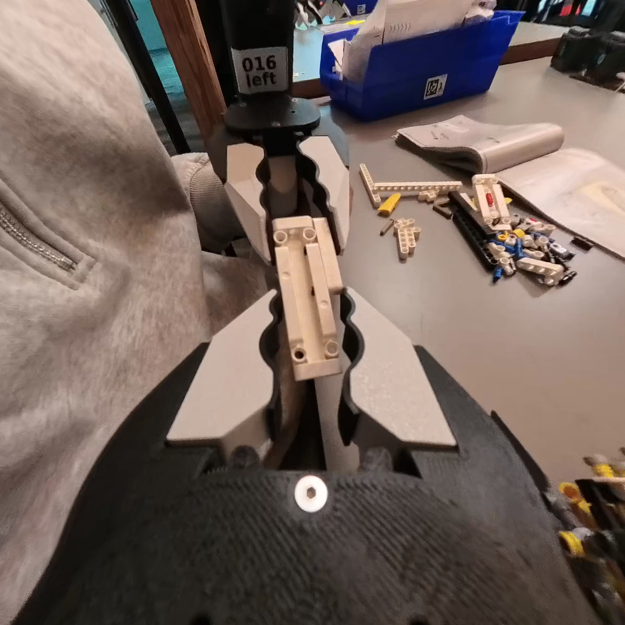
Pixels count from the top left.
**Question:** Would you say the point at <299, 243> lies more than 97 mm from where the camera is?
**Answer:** Yes.

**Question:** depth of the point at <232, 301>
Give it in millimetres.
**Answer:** 231

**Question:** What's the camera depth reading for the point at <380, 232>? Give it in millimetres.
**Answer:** 281

